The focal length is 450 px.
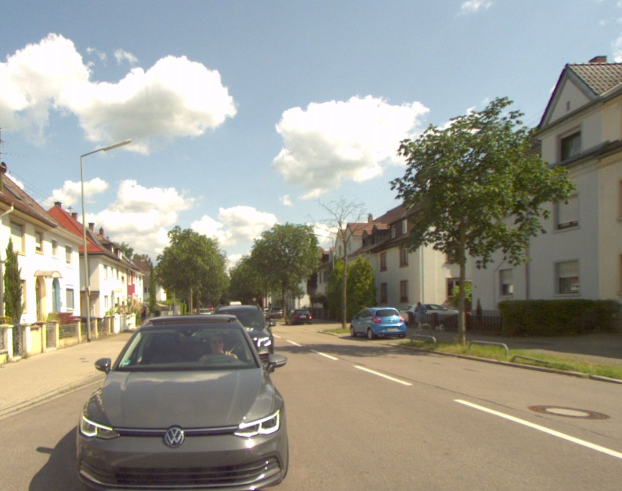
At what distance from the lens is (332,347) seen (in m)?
18.3

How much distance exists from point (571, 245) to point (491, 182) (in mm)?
11360

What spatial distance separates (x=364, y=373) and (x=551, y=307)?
41.3 feet

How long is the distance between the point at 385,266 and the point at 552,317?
25270mm

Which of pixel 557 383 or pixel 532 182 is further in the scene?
pixel 532 182

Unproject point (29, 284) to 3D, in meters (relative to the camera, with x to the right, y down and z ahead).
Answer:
(-14.60, 1.81, 20.67)

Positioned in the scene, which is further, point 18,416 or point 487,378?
point 487,378

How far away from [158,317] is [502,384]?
39395 mm

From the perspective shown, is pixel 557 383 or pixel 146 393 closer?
pixel 146 393

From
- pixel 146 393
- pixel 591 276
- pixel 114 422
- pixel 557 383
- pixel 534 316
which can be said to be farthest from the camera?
pixel 591 276

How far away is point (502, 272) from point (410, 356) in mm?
15196

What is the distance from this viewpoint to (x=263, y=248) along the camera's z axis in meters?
48.6

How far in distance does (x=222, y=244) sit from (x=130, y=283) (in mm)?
14317

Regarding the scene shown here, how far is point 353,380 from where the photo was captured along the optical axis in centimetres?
1018

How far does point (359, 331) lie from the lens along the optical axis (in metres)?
22.9

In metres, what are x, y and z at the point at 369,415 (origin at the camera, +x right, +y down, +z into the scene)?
(0.81, 2.56, 6.94)

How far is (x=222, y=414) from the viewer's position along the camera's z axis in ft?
11.0

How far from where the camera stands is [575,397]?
906cm

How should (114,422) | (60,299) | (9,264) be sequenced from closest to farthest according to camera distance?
(114,422), (9,264), (60,299)

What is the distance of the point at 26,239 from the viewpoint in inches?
815

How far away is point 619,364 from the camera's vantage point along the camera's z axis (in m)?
13.6

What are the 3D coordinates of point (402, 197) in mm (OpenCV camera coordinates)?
(2811, -1536, 17395)

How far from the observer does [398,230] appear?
4523cm
